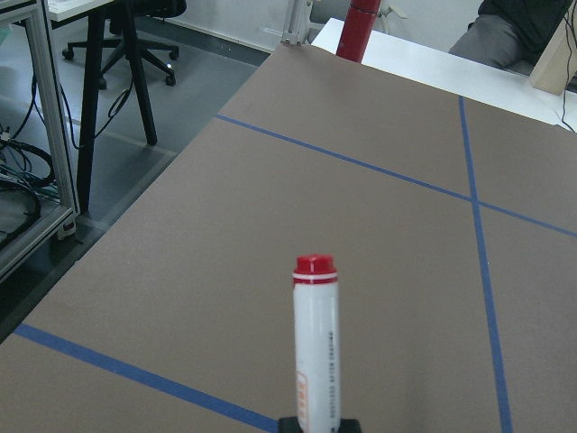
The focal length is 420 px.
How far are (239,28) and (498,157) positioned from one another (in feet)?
8.132

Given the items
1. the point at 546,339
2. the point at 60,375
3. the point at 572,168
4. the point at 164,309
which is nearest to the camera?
the point at 60,375

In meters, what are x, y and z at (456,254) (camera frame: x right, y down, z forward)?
(0.204, 0.044, 0.508)

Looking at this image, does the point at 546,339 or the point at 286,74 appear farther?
the point at 286,74

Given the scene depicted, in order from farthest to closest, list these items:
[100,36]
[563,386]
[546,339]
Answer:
1. [100,36]
2. [546,339]
3. [563,386]

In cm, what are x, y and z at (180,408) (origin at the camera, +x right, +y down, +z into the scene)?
(-8.0, 14.2, 31.2)

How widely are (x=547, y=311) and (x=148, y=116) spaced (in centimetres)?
175.9

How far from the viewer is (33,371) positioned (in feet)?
1.013

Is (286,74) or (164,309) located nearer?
(164,309)

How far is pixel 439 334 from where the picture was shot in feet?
1.357

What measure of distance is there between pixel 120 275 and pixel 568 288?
1.674 feet

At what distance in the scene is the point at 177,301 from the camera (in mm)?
379

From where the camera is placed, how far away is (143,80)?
1744 mm

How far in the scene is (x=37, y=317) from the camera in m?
0.339

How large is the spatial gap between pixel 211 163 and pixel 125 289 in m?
0.215

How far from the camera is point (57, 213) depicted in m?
1.391

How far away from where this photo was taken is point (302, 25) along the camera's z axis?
89.1cm

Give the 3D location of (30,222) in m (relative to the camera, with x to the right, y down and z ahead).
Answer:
(-0.828, 0.013, 1.338)

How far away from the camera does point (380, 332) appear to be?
0.400m

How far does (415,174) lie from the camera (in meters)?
0.624

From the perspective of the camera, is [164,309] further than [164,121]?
No

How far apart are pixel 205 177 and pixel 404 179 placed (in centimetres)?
28.6

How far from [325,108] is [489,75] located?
3.103 ft
